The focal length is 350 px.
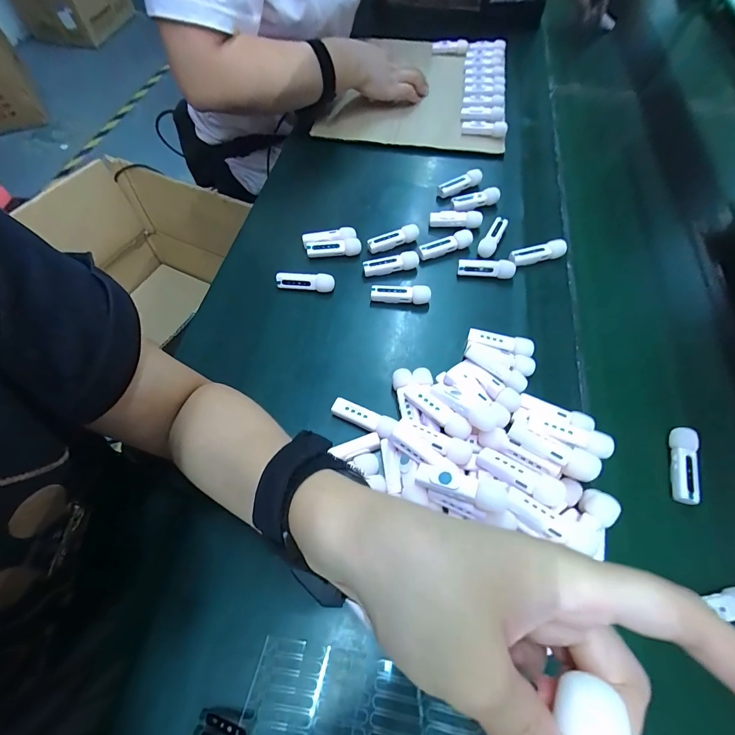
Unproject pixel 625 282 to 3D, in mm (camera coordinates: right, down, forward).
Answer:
(880, -289, 1187)

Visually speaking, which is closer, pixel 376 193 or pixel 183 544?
pixel 183 544

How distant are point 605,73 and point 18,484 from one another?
4.512 feet

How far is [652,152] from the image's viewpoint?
0.762m

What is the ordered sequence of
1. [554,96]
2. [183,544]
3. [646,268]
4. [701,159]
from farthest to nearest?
[646,268]
[701,159]
[554,96]
[183,544]

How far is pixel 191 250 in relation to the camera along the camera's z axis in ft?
2.549

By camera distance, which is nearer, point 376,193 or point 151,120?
point 376,193

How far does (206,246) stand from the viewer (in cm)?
74.5

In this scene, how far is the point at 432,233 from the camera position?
1.466 ft

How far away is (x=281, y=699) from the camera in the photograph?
0.229 m

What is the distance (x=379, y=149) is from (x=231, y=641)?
0.612 metres

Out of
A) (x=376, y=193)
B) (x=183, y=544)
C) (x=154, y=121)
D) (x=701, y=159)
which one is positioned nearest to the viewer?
(x=183, y=544)

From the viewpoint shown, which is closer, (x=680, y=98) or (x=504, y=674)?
(x=504, y=674)

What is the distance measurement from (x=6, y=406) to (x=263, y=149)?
0.613m

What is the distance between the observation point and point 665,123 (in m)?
0.688

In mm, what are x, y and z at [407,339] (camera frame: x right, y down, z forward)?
(43, -30, 368)

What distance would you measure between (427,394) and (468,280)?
6.71 inches

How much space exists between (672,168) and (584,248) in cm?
34.2

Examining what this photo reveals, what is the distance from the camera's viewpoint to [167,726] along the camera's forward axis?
21.9 cm

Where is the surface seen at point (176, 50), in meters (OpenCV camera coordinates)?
(-0.223, -0.370, 0.407)

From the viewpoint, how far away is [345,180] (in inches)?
22.17

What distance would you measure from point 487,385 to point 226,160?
65.0 centimetres

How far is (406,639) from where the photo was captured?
98 millimetres
